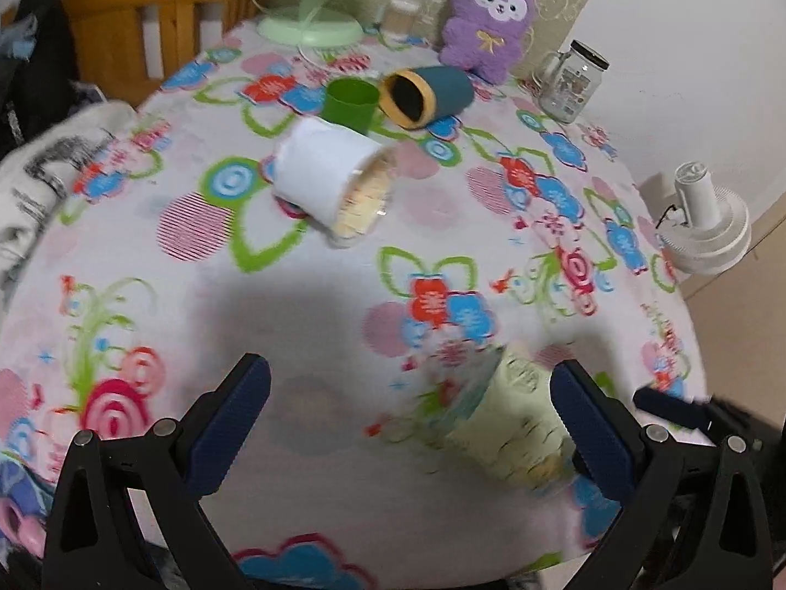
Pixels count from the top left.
the purple plush toy at (488, 20)/the white cup at (329, 179) farther from lens: The purple plush toy
measured depth of the wooden chair at (169, 28): 430 millimetres
the teal tumbler at (427, 94) distance from viewpoint: 305 millimetres
true width of the white cup at (329, 179): 63 millimetres
